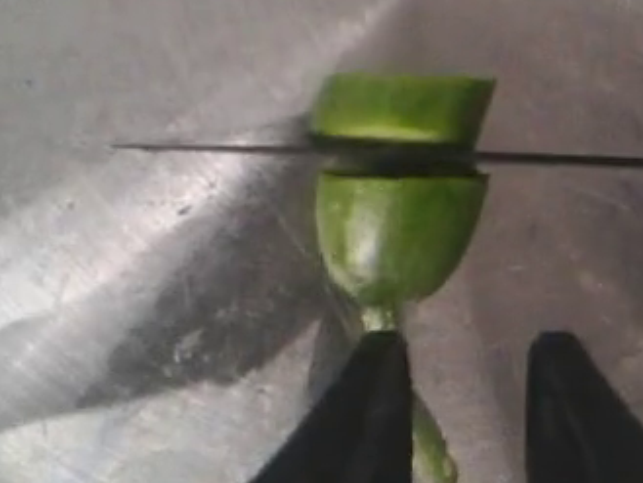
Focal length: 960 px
- the green chilli near (399, 233) separation from fingertips: 0.02 meters
